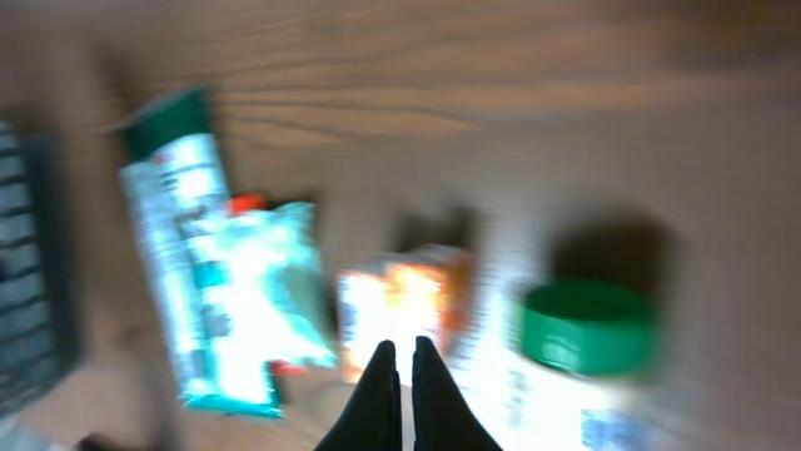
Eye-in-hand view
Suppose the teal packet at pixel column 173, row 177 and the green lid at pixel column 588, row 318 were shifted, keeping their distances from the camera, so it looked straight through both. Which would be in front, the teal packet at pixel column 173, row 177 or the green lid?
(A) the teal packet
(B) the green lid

B

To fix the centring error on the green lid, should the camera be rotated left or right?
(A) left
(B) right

B

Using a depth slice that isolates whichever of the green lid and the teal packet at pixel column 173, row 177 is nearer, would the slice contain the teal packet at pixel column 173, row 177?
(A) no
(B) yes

A

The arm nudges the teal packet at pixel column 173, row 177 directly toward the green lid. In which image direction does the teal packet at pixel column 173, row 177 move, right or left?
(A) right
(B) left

A

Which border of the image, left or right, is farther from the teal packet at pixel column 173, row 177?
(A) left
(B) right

B

